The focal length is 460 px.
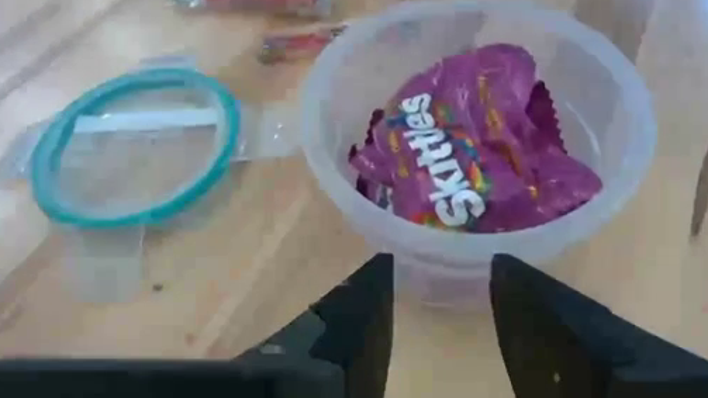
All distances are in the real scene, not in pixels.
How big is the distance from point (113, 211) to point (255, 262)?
8.0cm

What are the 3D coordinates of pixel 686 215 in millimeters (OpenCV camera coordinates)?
(152, 8, 195)

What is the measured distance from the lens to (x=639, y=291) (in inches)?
7.06

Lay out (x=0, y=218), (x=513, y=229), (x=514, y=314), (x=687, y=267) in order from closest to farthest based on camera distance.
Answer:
(x=514, y=314), (x=513, y=229), (x=687, y=267), (x=0, y=218)

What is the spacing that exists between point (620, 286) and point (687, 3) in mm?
213

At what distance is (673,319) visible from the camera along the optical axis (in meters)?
0.172

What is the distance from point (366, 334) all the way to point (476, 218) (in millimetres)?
75

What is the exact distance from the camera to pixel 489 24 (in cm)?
17.3

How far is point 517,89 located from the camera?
0.151 m

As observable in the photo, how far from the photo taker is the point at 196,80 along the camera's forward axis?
26.6 cm

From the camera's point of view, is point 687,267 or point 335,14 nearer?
point 687,267

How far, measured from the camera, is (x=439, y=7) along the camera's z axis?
176 millimetres

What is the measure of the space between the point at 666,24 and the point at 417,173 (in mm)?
232

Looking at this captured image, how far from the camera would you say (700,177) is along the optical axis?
8.07 inches

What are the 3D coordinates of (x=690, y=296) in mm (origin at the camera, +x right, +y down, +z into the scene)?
(139, 40, 176)

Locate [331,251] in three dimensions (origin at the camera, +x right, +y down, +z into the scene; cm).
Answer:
(-1.0, 2.3, 20.6)

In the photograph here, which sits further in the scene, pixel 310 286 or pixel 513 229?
pixel 310 286

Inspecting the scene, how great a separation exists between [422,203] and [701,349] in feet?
0.421

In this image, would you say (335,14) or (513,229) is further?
(335,14)

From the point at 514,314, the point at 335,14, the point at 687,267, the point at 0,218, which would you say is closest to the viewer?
the point at 514,314

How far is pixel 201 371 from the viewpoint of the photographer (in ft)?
0.121

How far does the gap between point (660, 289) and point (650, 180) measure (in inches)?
2.22

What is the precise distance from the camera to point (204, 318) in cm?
19.5
